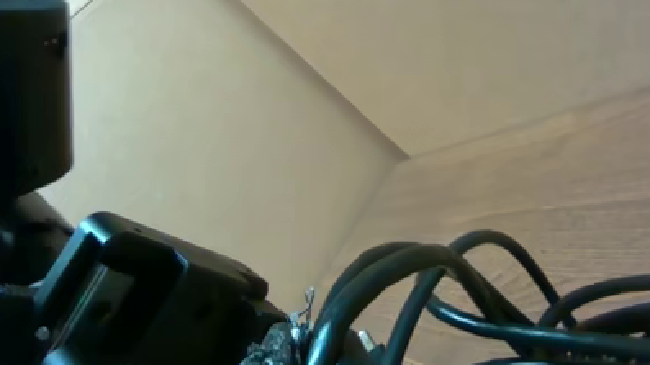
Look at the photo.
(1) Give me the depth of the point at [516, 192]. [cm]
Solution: 66.9
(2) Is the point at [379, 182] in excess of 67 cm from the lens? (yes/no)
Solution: yes
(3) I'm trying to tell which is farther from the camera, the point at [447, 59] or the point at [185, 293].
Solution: point at [447, 59]
